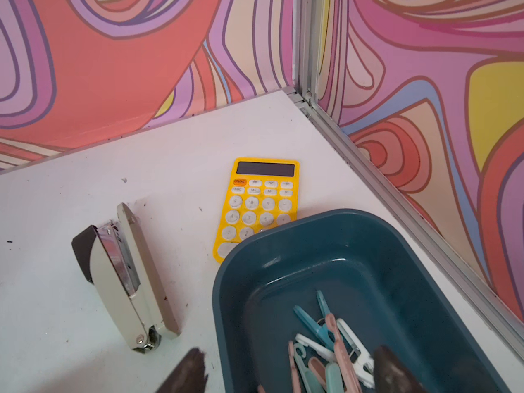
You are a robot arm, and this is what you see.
the blue tub at pixel column 333, row 249 side relative to gripper (left/right) = right
axial distance tip to the blue tub at pixel column 333, row 249 (centimeters) = 17.3
